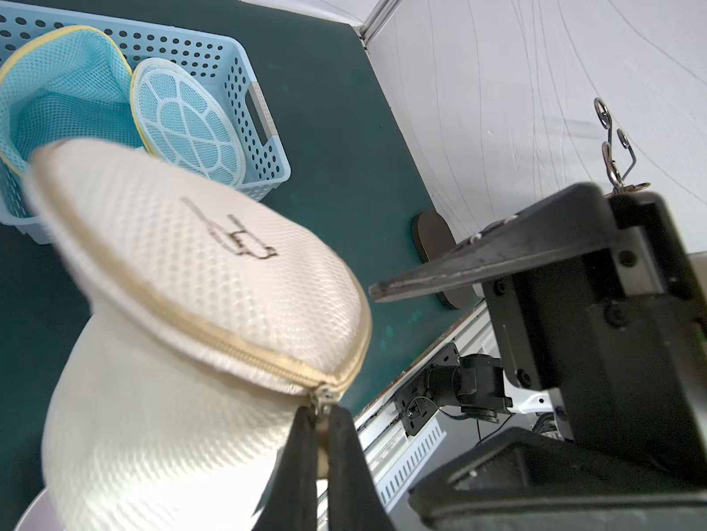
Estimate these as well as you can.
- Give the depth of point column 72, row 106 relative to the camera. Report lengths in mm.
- Depth: 301 millimetres.
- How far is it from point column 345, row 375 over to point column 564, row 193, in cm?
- About 9.4 centimetres, straight-line.
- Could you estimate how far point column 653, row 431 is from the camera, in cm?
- Close to 11.1 centimetres.
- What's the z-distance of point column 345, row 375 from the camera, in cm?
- The camera is 11.1 centimetres from point column 345, row 375.
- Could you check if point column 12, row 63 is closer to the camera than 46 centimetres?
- Yep.
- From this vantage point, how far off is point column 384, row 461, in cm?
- About 47.8 centimetres from the camera.
